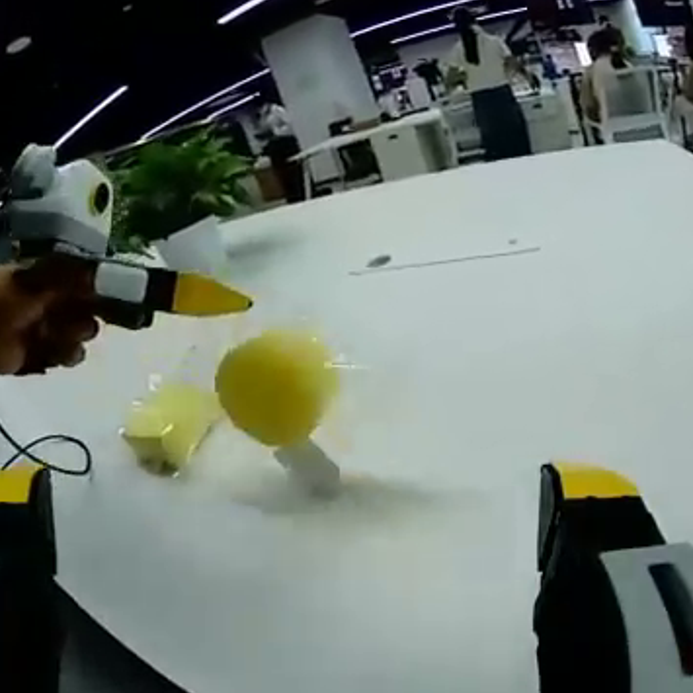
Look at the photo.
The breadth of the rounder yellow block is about 7.3 cm.
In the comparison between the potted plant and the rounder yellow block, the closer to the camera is the rounder yellow block.
